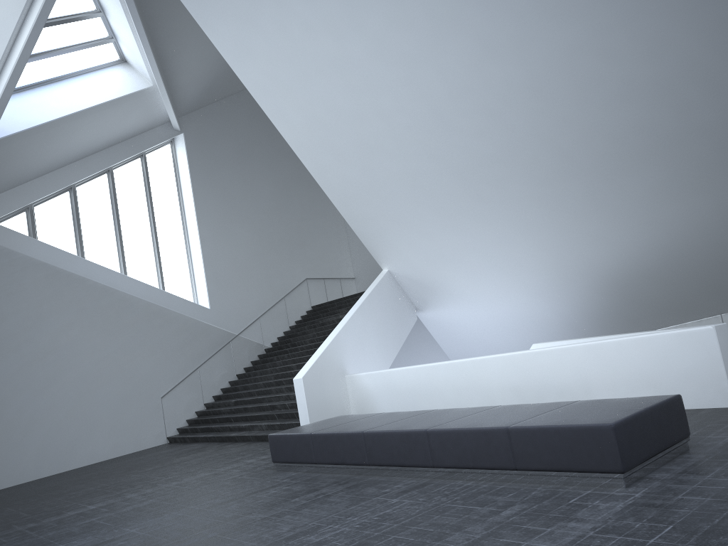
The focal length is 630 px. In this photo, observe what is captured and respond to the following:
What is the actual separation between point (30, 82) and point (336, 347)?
9.55 m

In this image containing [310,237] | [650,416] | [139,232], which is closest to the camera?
[650,416]

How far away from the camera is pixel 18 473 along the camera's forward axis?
14.2m

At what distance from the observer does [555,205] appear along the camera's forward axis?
1186 cm

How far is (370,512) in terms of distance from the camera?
6276 millimetres

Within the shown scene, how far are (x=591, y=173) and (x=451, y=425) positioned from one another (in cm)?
561

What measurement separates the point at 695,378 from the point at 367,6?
729 centimetres

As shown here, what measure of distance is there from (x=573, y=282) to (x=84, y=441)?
1232cm

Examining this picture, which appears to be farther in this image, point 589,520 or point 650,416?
point 650,416

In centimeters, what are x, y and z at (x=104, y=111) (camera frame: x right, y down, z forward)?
(-675, -420, 1643)

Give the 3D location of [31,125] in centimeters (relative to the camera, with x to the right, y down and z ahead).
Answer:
(-753, -334, 1429)

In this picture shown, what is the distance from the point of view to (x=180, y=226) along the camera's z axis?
20499mm

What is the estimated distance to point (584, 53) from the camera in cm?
869

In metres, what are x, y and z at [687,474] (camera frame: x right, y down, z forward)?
(2.89, 1.80, 5.63)

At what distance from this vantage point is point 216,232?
21.0 meters

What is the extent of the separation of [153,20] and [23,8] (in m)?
4.22

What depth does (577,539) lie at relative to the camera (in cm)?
453

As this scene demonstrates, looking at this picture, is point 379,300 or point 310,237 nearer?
point 379,300

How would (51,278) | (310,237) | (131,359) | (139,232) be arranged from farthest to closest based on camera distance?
(310,237)
(139,232)
(131,359)
(51,278)

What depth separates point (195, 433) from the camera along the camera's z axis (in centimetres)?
1718

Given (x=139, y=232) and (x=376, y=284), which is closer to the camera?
(x=376, y=284)

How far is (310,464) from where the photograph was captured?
902 centimetres

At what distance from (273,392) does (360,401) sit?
3.63 m
